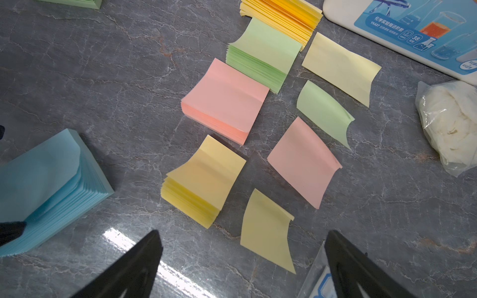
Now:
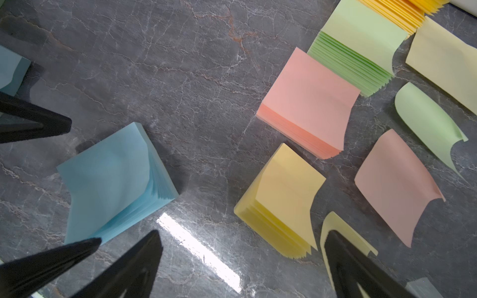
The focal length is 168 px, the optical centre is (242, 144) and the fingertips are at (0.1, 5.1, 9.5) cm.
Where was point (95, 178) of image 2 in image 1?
[22, 179]
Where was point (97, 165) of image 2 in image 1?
[26, 169]
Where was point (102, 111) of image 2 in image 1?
[37, 122]
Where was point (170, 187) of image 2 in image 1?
[103, 183]
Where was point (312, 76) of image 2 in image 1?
[229, 80]
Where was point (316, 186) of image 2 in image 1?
[238, 168]
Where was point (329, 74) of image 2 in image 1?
[243, 77]
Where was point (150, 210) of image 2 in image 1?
[84, 207]
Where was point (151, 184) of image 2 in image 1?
[78, 176]
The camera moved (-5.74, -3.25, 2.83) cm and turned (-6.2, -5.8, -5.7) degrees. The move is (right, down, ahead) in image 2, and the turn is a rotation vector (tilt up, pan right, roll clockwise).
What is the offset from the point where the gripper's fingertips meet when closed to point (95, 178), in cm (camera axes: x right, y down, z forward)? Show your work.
Same point in image 1: (22, 179)
Lens distortion: small
Corrected for the turn = (22, 179) rotated by (6.2, 5.8, 5.7) degrees = (63, 139)
Parallax in y = 139 - 178 = -39 px
Pixels from centre = 139 - 144 = -5 px
Depth = (focal length * move down - pixels from centre * move ahead) / parallax = (168 * (-3.25) - (-5) * 2.83) / (-39) = (-546 - (-14.15)) / (-39) = -531.85 / (-39) = 13.6 cm
Right of the camera ≈ -12.0 cm
Down from the camera ≈ 2.6 cm
From the fingertips = (right, down, depth) - fingertips = (-12.0, 2.6, 13.6) - (0.1, 5.1, 9.5) = (-12.1, -2.5, 4.1) cm
Between the fingers? no
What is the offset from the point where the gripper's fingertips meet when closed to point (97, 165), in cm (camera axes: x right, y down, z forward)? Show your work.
Same point in image 1: (26, 169)
Lens distortion: small
Corrected for the turn = (26, 169) rotated by (6.2, 5.8, 5.7) degrees = (66, 131)
Parallax in y = 131 - 165 = -34 px
Pixels from centre = 131 - 144 = -13 px
Depth = (focal length * move down - pixels from centre * move ahead) / parallax = (168 * (-3.25) - (-13) * 2.83) / (-34) = (-546 - (-36.79)) / (-34) = -509.21 / (-34) = 15.0 cm
Right of the camera = (x - centre x) * depth / focal length = (97 - 242) * 15.0 / 168 = -12.9 cm
Down from the camera = (y - centre y) * depth / focal length = (165 - 144) * 15.0 / 168 = 1.9 cm
From the fingertips = (right, down, depth) - fingertips = (-12.9, 1.9, 15.0) - (0.1, 5.1, 9.5) = (-13.0, -3.2, 5.5) cm
Between the fingers? no
